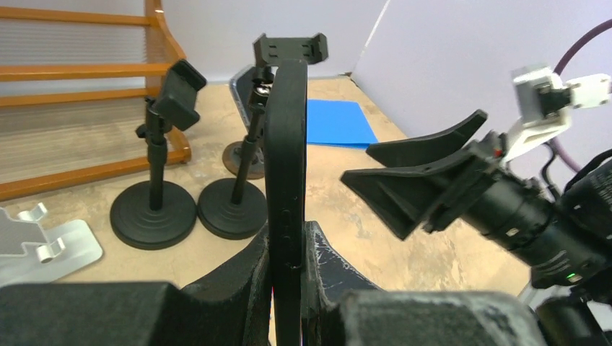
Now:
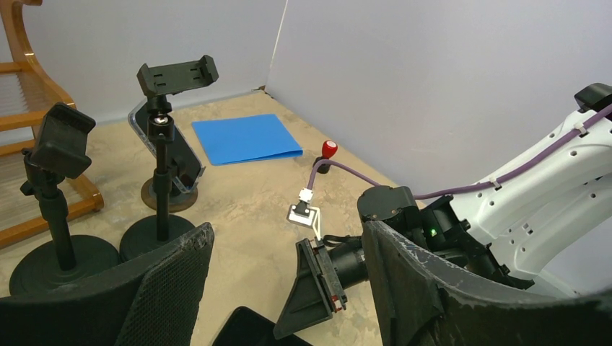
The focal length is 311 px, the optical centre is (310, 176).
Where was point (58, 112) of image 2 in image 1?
[179, 68]
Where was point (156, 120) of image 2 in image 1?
[259, 89]
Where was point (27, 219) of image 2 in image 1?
[130, 158]
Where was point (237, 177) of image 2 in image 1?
[311, 158]
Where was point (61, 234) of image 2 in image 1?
[157, 178]
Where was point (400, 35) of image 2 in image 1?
[515, 41]
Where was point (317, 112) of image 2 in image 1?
[400, 108]
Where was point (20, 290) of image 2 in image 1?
[118, 219]
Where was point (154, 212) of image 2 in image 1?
[231, 175]
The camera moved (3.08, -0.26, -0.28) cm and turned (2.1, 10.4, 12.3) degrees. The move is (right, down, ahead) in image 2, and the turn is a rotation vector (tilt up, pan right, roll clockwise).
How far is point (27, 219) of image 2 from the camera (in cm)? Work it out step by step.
In image 1: (130, 158)
Lens distortion: small
With the camera's turn undone = (130, 158) rotated by (-2.1, -10.4, -12.3) degrees = (47, 218)
Parallax in x = 47 - 27 = 20 px
Pixels from centre = 47 - 310 = -263 px
Depth = (focal length · move right - pixels from centre · move ahead) / parallax = (311 · 3.08 - (-263) · (-0.28)) / 20 = (957.88 - 73.64) / 20 = 884.24 / 20 = 44.2 cm
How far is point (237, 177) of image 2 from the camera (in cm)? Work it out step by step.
In image 1: (311, 158)
Lens distortion: small
With the camera's turn undone = (311, 158) rotated by (-2.1, -10.4, -12.3) degrees = (252, 175)
Parallax in x = 252 - 237 = 15 px
Pixels from centre = 252 - 310 = -58 px
Depth = (focal length · move right - pixels from centre · move ahead) / parallax = (311 · 3.08 - (-58) · (-0.28)) / 15 = (957.88 - 16.24) / 15 = 941.64 / 15 = 62.8 cm
